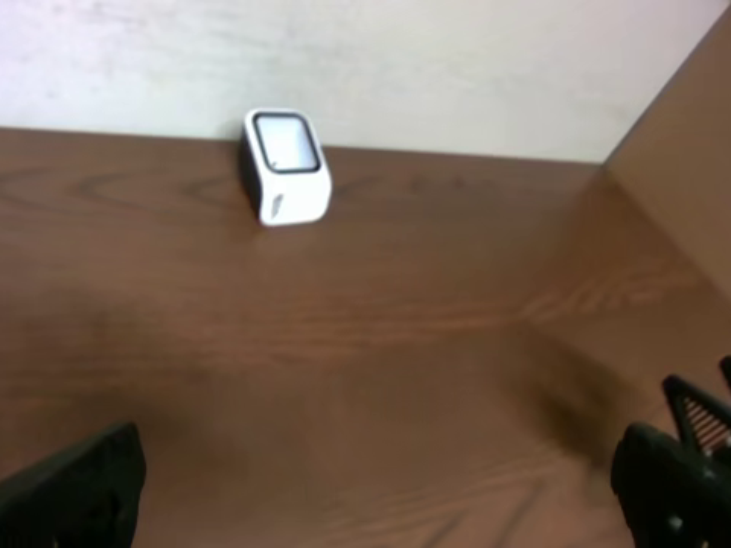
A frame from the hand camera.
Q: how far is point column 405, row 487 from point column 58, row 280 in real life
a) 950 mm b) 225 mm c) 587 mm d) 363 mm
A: d) 363 mm
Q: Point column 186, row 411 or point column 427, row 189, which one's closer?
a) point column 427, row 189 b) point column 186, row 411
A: b) point column 186, row 411
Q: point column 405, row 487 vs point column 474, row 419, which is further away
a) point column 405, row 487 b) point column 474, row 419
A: b) point column 474, row 419
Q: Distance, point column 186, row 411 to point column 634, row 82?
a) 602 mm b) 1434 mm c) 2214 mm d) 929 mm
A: d) 929 mm
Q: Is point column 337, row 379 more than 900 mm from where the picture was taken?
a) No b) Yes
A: a) No
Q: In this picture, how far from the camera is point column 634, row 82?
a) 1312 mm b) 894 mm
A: b) 894 mm
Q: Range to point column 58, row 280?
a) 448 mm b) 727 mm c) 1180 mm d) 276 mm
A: a) 448 mm
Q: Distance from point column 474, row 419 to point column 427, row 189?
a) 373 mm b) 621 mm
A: a) 373 mm
